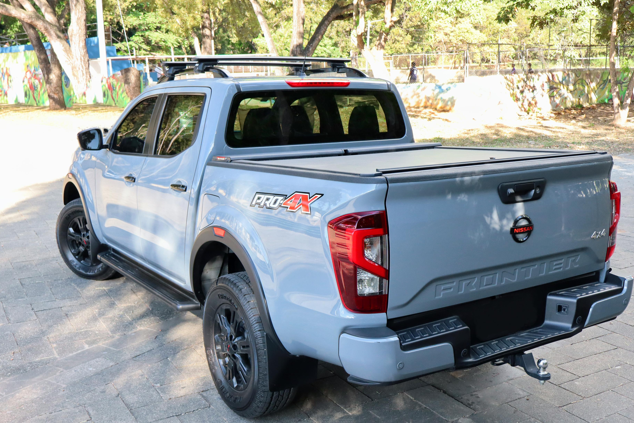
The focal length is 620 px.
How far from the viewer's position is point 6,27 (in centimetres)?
5134

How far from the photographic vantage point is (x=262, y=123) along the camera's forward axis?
13.7 feet

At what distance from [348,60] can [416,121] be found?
1671 centimetres

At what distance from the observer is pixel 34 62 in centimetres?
3649

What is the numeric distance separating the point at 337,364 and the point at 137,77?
99.4 feet

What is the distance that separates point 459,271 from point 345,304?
0.57m

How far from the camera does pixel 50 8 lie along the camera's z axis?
996 inches

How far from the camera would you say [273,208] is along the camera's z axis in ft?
9.95

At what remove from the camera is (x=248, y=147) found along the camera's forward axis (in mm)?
4062

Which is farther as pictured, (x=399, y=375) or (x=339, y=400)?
(x=339, y=400)

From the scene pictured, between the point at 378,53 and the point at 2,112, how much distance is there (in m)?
21.3

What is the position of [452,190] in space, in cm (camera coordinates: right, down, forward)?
(60, -9, 277)

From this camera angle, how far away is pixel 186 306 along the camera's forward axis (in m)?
3.94

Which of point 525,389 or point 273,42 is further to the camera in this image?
point 273,42

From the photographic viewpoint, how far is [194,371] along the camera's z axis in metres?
4.04

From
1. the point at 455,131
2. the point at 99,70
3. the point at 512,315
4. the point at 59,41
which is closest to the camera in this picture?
the point at 512,315

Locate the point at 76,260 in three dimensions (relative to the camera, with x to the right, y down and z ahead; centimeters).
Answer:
(-233, 47, 603)

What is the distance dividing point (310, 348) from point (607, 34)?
24292 mm

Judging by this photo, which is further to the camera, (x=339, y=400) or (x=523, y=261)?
(x=339, y=400)

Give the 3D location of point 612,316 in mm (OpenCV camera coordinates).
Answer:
(1582, 562, 3327)

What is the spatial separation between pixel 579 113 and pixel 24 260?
23.1m

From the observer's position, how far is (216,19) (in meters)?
34.4

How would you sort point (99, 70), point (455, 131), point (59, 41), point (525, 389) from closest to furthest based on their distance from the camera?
point (525, 389), point (455, 131), point (59, 41), point (99, 70)
